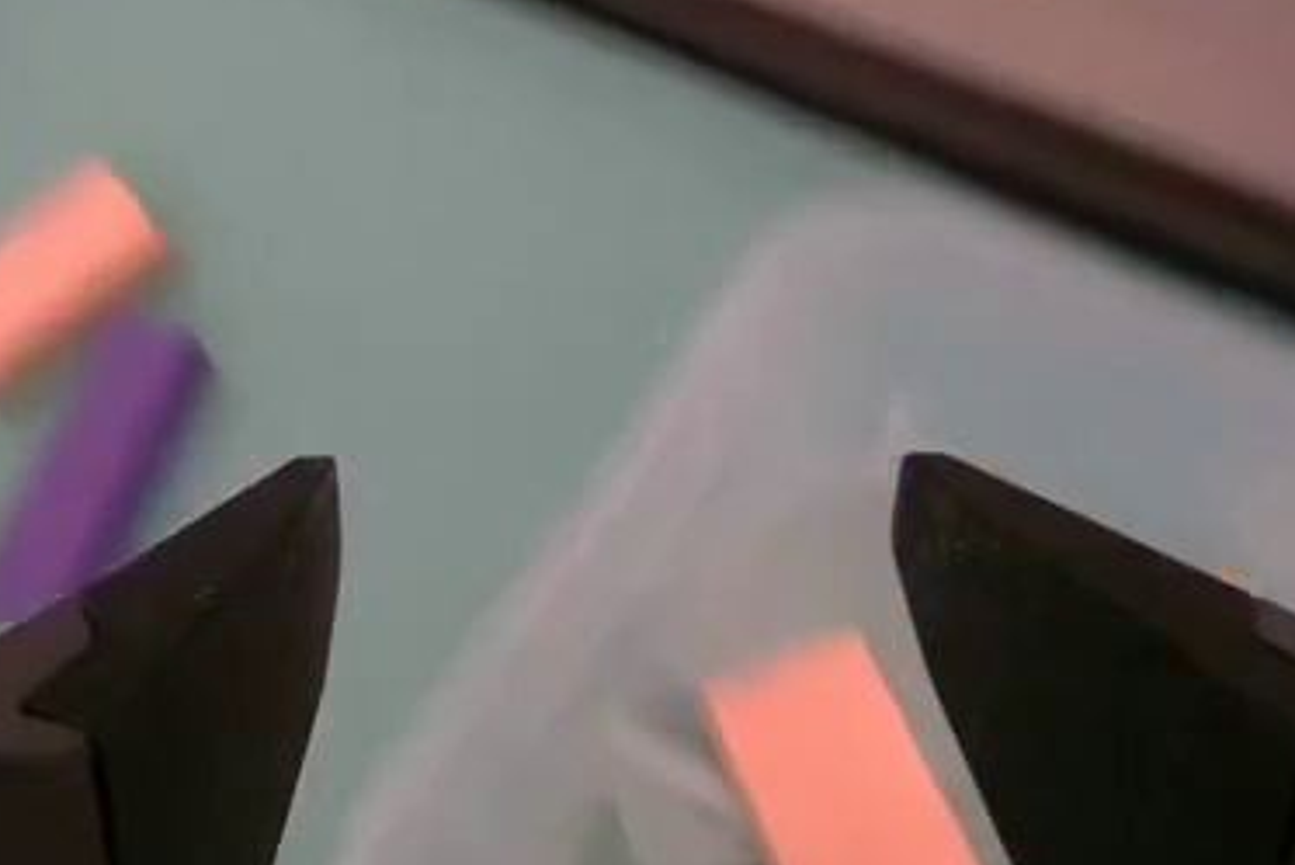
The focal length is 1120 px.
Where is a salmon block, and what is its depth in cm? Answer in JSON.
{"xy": [848, 790], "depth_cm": 17.7}
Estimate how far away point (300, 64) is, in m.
0.314
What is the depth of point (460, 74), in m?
0.303
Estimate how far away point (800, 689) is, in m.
0.185
